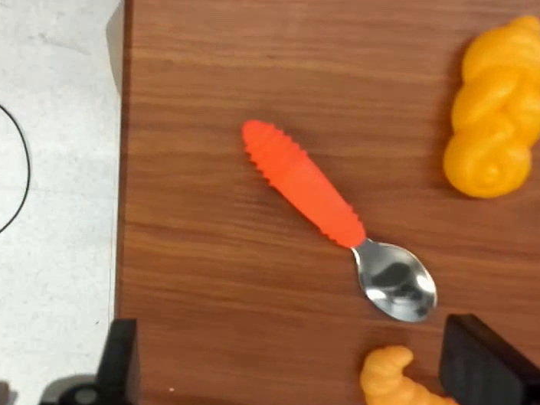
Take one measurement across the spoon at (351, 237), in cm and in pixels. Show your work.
Physical size ~ 13.6 cm
Edge pixels: (242, 128), (428, 314)
Apparent size = sqrt((428 - 242)**2 + (314 - 128)**2) = 263 px
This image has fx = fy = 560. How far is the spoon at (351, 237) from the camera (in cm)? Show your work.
Distance from the camera = focal length * physical size / apparent size = 560 * 13.6 / 263 = 29.0 cm
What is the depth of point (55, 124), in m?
1.098
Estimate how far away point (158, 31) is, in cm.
28.2
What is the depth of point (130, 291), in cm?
32.2
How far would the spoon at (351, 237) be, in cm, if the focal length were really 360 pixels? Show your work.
Distance from the camera = focal length * physical size / apparent size = 360 * 13.6 / 263 = 18.6 cm
